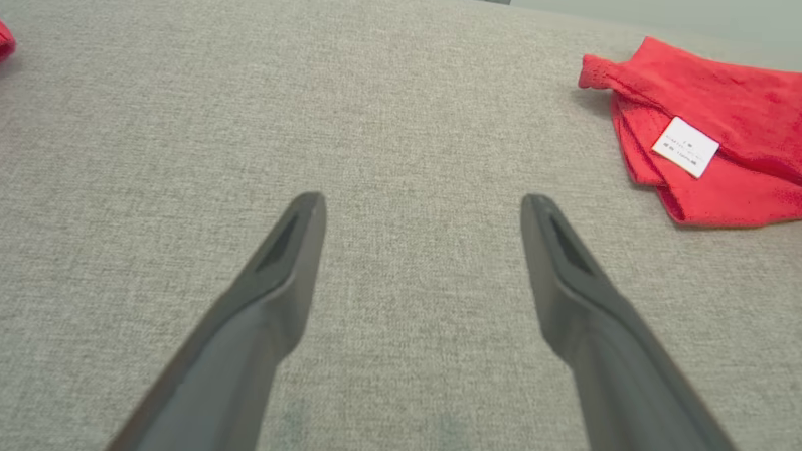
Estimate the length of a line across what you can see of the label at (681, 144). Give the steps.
Real size ~ 2.7 cm
Edge pixels: (663, 132), (709, 162)
Apparent size = sqrt((709 - 663)**2 + (162 - 132)**2) = 55 px
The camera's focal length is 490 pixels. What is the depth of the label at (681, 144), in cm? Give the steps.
Distance from the camera = focal length * real size / apparent size = 490 * 2.7 / 55 = 24.1 cm
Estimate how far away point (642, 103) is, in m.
0.267
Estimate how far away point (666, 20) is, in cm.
75.8
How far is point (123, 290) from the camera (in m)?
0.165
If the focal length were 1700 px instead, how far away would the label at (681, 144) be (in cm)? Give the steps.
Distance from the camera = focal length * real size / apparent size = 1700 * 2.7 / 55 = 83.5 cm
